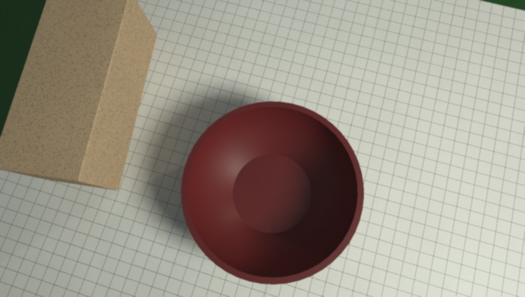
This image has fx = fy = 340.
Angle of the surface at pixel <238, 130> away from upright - 36°
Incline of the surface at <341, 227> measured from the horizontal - 61°
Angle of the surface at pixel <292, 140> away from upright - 45°
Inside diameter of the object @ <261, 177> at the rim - 4.9 inches
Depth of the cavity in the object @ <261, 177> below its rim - 1.5 inches
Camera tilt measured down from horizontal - 77°
